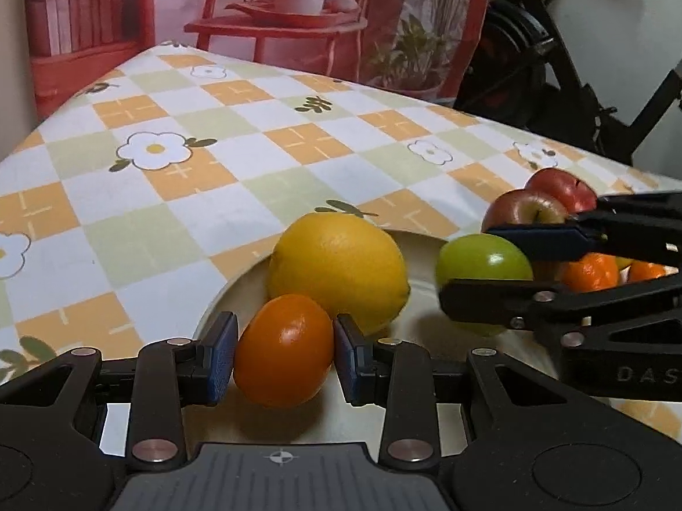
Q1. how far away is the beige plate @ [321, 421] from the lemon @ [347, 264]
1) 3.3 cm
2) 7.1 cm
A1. 2)

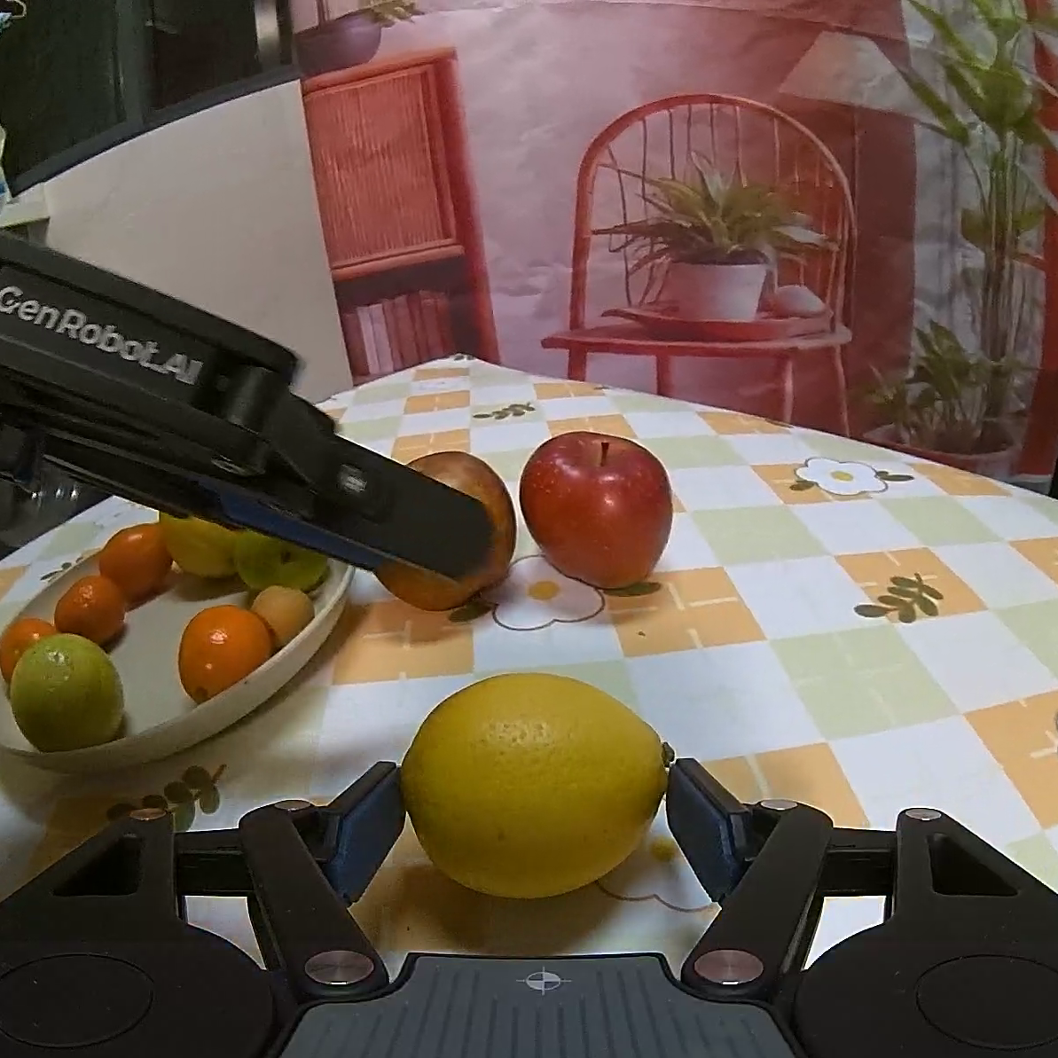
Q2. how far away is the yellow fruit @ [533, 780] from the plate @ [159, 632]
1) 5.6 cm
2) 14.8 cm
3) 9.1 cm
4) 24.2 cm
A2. 4)

